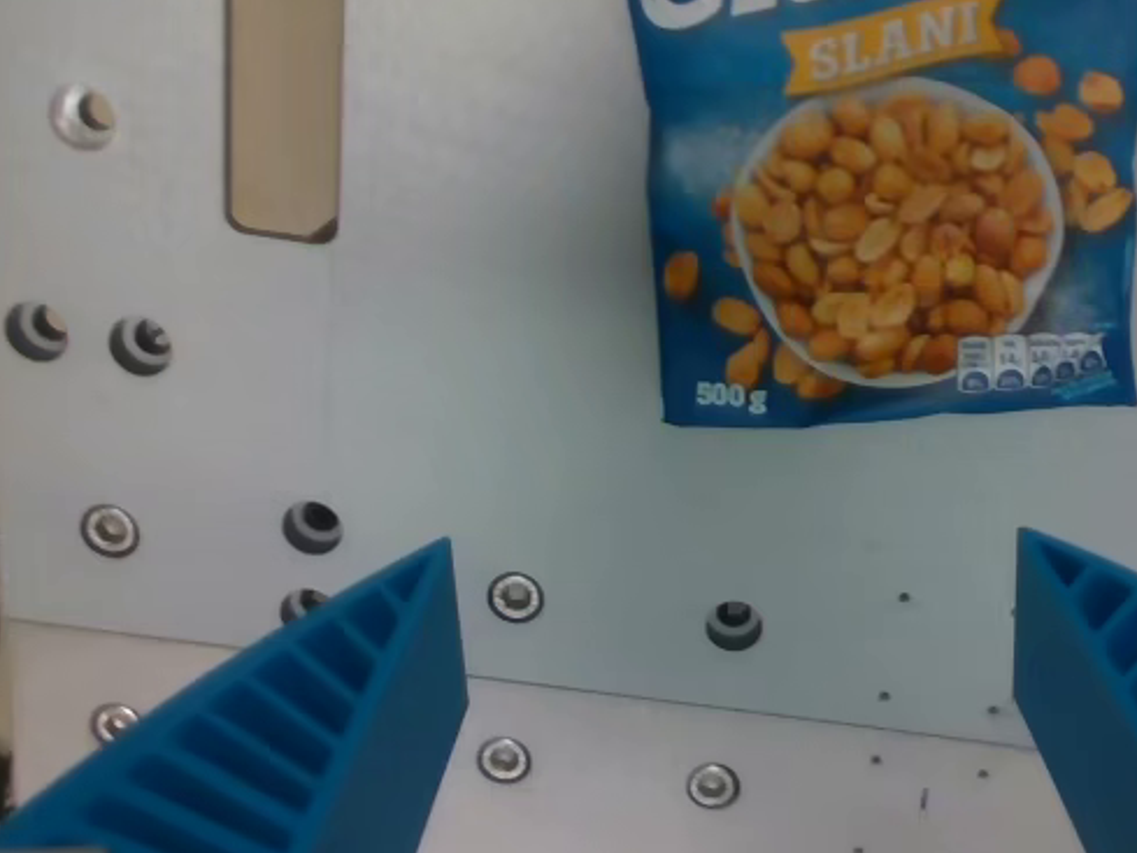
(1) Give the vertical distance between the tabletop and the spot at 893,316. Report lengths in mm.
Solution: About 24 mm.
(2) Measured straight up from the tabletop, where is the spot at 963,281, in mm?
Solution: About 25 mm.
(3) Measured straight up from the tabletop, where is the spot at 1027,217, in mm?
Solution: About 32 mm.
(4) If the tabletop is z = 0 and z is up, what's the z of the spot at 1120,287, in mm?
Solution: About 26 mm.
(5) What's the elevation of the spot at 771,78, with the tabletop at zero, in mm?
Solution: About 31 mm.
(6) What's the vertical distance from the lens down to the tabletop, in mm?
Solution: About 401 mm.
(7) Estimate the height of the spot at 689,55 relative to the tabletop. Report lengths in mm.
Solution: About 28 mm.
